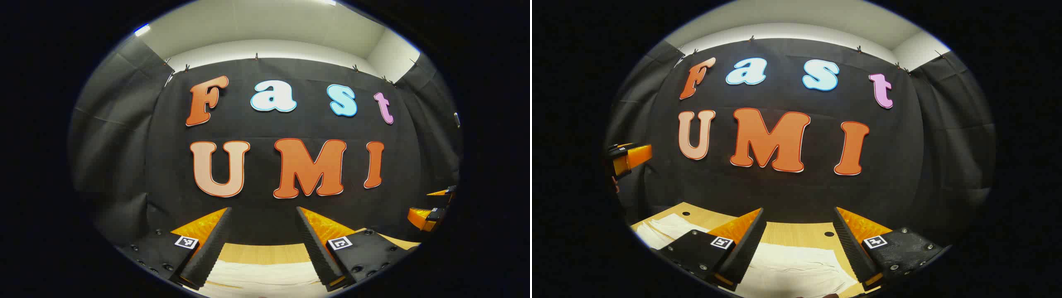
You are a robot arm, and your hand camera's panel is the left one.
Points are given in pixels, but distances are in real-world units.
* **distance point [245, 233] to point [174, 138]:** 72.4cm.
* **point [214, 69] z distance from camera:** 68.9cm.
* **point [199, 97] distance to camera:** 64.3cm.
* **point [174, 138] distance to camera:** 63.3cm.
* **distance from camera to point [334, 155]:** 57.6cm.
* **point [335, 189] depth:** 57.1cm.
